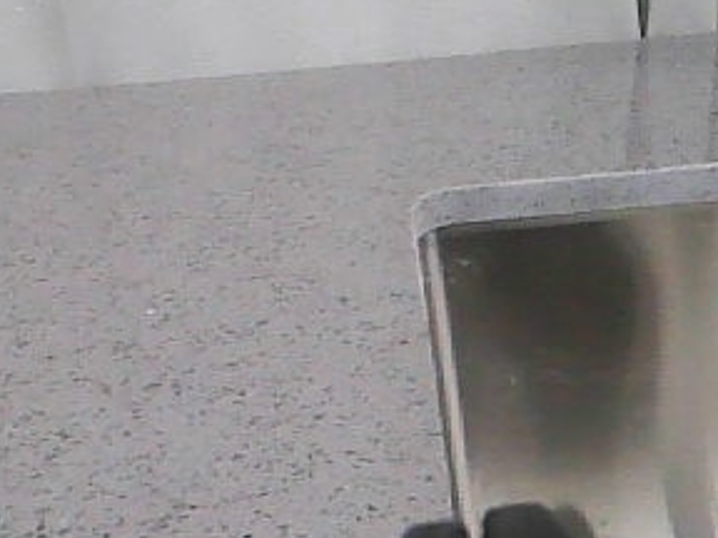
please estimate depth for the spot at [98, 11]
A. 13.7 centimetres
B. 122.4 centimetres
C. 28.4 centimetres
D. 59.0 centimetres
D
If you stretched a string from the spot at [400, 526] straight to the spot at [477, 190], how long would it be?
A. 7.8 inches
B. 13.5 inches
A
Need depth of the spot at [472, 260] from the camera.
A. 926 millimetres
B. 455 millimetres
B
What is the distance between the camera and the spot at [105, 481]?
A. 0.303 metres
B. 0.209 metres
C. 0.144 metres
A
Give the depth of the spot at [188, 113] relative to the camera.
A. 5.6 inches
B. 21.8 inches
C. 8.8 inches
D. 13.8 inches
B
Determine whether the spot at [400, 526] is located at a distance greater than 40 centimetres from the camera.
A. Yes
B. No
B
